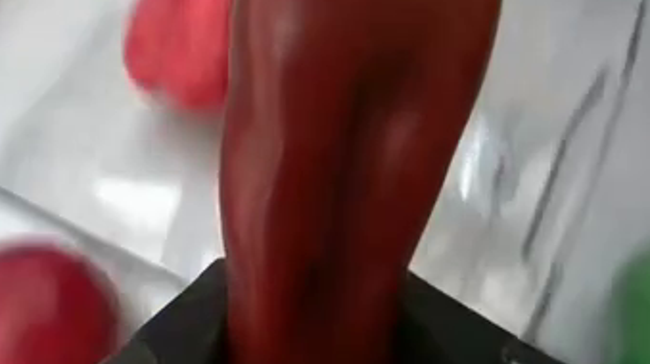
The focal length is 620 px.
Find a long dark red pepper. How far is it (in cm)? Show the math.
Pixel: (359, 121)
Edges: (221, 154), (440, 183)
Size in pixels = sqrt((440 - 221)^2 + (183 - 154)^2) = 221 px
True size ≈ 2.6 cm
Depth = focal length * true size / size in pixels = 620 * 2.6 / 221 = 7.3 cm
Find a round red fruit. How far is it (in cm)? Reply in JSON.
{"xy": [23, 320], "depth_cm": 21.8}
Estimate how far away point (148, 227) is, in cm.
29.1
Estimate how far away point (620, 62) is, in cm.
30.1
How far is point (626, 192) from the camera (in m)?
0.273
